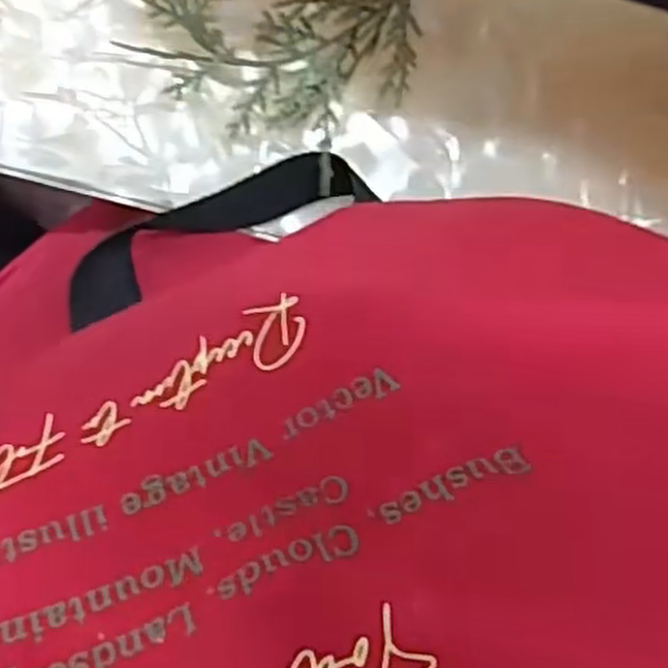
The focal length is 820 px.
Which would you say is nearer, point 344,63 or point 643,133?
point 344,63

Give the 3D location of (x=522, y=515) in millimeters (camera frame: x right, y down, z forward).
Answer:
(31, 30, 156)

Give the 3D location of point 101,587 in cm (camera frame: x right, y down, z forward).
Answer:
(-4.5, 4.9, 16.1)

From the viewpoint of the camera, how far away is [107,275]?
0.863 feet

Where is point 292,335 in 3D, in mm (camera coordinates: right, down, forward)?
(-10, 0, 187)

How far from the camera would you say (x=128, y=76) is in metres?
0.26

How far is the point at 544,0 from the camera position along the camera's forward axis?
27.0 cm

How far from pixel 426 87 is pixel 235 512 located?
16.8cm

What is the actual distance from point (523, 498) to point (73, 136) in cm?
18.6

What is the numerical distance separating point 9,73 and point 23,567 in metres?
0.17

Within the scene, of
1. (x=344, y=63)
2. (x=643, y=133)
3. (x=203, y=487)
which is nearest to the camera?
(x=203, y=487)

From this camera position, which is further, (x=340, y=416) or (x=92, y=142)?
(x=92, y=142)

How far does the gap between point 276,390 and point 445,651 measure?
6.4 centimetres

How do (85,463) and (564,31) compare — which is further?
(564,31)

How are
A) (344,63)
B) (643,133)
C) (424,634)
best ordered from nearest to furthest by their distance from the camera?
(424,634) < (344,63) < (643,133)

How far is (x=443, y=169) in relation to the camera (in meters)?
0.29

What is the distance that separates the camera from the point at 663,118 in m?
0.28

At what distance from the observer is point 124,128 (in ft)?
0.87

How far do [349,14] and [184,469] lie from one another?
0.15 m

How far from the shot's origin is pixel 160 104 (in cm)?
26.6

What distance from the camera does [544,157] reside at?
0.28m

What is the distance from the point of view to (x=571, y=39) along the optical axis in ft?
0.91

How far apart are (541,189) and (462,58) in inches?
2.03
